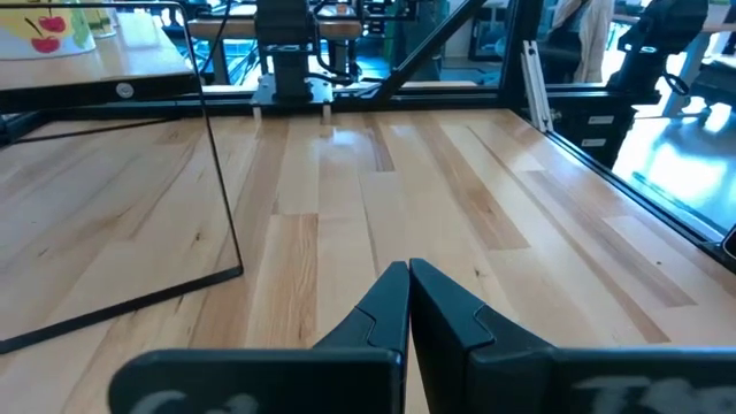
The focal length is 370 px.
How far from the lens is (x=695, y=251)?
12.03 inches

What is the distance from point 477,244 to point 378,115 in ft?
1.106

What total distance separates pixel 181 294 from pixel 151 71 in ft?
0.483

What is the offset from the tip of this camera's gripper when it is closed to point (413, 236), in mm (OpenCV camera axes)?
(26, 3, 212)

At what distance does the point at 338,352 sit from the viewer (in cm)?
3.6

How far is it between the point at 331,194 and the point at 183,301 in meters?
0.173

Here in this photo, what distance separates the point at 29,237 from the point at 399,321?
0.383m

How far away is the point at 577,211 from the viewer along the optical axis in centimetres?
35.8

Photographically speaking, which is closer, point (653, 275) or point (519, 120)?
point (653, 275)

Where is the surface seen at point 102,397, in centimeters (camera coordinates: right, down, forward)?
(-14.3, 9.9, 19.6)

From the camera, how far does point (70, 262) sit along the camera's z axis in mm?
285

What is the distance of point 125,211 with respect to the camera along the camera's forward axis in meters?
0.350

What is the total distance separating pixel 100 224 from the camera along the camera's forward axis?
1.079ft

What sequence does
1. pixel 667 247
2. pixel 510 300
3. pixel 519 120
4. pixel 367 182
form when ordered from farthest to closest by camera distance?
pixel 519 120 > pixel 367 182 > pixel 667 247 > pixel 510 300

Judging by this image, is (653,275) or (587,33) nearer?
(653,275)

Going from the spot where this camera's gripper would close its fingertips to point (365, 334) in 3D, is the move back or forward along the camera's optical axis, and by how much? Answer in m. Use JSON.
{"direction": "back", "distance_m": 0.046}

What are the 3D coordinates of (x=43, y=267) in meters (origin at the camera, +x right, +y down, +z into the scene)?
(-0.250, 0.043, 0.281)

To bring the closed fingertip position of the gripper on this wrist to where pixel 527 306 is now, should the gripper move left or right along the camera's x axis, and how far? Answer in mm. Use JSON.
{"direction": "right", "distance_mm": 97}

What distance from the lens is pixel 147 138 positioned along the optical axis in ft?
1.637

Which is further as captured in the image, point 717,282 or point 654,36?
point 654,36

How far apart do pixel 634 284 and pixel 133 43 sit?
1.329 ft

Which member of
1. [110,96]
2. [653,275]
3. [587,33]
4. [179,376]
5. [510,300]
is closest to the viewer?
[179,376]

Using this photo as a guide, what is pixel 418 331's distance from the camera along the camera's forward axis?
9.0cm

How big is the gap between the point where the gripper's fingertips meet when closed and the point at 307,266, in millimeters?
188

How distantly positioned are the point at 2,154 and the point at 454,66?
11.780 ft

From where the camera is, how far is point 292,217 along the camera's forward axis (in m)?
0.342

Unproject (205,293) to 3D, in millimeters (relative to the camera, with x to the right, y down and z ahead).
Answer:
(-117, 58, 260)
